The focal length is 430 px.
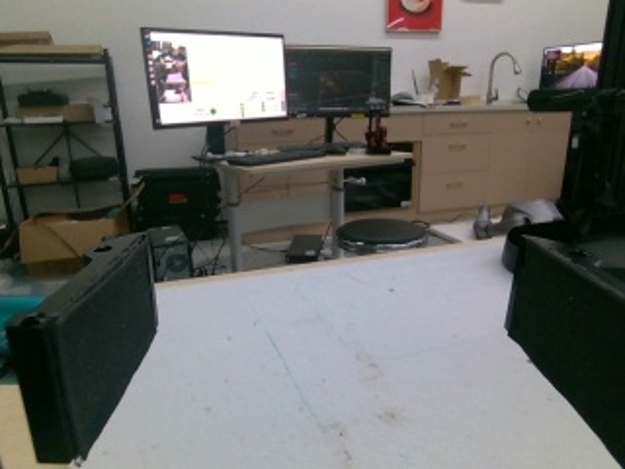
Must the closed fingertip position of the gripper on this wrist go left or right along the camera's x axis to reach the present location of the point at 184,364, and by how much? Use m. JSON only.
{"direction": "left", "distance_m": 0.101}

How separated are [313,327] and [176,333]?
4.71 inches

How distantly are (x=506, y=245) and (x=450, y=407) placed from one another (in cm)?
28.3

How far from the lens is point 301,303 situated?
1.372 feet

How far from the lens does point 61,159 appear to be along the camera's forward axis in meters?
2.82

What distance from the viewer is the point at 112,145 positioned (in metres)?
2.88

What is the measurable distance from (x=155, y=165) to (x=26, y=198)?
0.89m

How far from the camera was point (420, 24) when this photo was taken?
314.5 cm

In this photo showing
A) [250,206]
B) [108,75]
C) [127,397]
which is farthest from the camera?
[108,75]

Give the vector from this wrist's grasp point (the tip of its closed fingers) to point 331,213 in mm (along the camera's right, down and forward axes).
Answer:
(90, -115, 2134)

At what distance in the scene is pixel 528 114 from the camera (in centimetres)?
308.3

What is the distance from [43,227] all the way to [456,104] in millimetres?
2813

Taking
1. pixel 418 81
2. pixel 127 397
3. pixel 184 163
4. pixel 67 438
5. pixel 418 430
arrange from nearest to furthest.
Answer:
1. pixel 67 438
2. pixel 418 430
3. pixel 127 397
4. pixel 184 163
5. pixel 418 81

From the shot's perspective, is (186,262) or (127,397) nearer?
(127,397)

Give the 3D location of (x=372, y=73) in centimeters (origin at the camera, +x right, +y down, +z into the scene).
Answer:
(27.8, -76.3, 202.3)

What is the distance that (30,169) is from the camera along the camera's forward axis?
253.1 centimetres

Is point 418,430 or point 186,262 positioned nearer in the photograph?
point 418,430

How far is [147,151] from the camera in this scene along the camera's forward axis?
2899 millimetres

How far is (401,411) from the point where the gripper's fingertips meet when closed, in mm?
191

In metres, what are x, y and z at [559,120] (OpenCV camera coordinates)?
(1.786, -0.830, 3.160)

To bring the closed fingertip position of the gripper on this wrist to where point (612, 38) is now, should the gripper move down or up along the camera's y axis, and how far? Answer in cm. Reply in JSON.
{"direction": "up", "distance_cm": 57.7}

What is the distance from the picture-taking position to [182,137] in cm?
294.2

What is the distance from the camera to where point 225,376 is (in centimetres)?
30.3

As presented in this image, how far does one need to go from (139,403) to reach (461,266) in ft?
1.25

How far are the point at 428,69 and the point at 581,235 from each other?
299.1cm

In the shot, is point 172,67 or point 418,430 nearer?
point 418,430

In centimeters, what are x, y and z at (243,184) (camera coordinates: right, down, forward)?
(-42.7, -30.4, 257.3)
